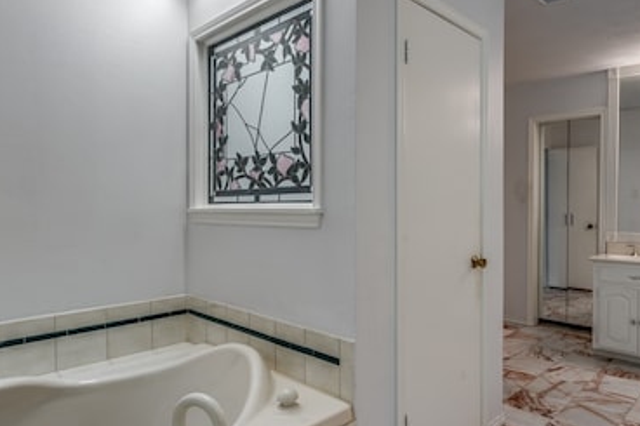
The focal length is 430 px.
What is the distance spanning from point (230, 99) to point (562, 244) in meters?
3.54

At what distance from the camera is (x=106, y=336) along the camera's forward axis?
2.31m

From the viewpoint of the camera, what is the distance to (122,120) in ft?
7.71

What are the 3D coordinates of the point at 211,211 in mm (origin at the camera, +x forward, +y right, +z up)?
(2327, -532, 10)

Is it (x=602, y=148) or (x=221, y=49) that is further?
(x=602, y=148)

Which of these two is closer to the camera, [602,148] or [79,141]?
[79,141]

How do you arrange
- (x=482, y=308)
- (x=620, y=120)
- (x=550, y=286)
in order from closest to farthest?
(x=482, y=308) → (x=620, y=120) → (x=550, y=286)

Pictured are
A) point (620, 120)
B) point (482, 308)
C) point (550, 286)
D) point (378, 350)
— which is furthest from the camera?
point (550, 286)

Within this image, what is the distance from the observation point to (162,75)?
2.47 meters

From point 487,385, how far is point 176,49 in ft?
8.13

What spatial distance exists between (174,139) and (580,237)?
12.2ft

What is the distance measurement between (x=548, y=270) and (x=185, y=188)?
11.7 ft

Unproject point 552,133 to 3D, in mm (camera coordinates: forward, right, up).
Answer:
(4001, 2340, 805)

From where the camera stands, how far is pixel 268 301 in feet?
6.49

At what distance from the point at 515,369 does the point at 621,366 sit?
0.85 metres

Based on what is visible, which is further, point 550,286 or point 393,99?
point 550,286

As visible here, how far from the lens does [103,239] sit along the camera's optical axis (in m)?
2.31

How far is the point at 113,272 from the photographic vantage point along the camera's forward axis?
2.35 meters

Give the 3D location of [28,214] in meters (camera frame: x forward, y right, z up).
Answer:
(2.11, -1.24, -0.01)

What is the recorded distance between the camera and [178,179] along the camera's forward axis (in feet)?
8.33

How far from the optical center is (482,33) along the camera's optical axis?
209 cm

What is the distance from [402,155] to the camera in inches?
66.8

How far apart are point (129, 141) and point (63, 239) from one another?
1.83 feet
